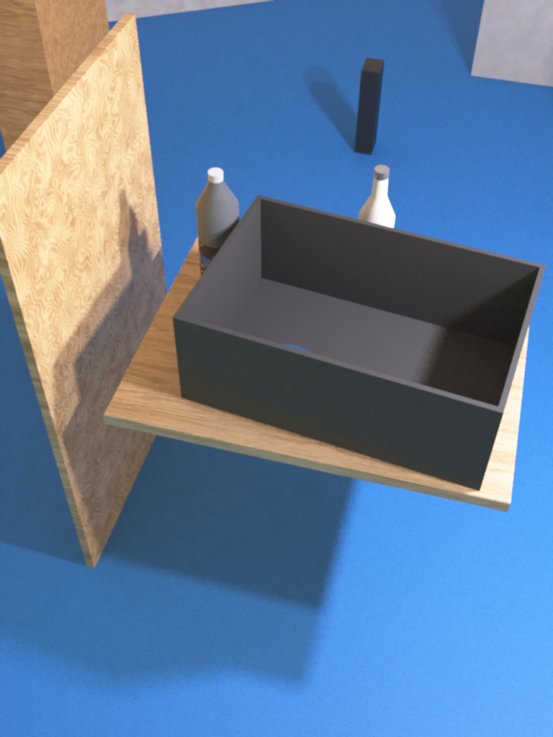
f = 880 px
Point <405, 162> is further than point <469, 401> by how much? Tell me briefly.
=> 6.4 ft, approximately.
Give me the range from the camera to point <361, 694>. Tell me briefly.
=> It's roughly 6.4 ft from the lens.
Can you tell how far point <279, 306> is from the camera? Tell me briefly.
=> 6.3 ft.
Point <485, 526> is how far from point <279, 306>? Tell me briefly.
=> Roughly 2.7 ft in a straight line.
